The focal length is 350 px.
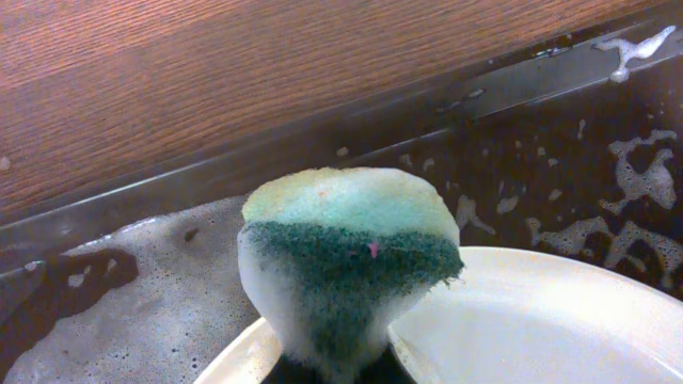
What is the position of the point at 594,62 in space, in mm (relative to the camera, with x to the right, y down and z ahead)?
(94, -49, 128)

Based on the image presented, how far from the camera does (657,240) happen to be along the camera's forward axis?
0.110m

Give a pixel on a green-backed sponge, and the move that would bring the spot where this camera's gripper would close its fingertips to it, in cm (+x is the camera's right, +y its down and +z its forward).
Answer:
(347, 266), offset (0.2, -1.8, -2.2)

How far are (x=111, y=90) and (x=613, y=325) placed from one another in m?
0.207

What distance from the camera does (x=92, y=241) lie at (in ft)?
0.407

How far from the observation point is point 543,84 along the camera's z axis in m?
0.128

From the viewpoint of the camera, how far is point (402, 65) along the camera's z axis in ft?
0.463

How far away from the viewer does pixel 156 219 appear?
12.5 centimetres

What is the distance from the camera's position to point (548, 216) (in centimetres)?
11.5

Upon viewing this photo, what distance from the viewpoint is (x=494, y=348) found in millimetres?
107

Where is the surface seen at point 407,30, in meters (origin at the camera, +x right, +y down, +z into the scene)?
(0.027, -0.069, 0.146)

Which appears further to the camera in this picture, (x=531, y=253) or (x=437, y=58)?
(x=437, y=58)

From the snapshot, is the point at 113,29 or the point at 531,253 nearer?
the point at 531,253

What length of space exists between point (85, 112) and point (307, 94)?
95 millimetres

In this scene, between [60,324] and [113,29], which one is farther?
[113,29]

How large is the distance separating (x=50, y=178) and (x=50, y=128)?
0.077ft

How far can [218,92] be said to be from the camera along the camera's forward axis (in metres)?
0.144

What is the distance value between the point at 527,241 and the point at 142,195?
135mm
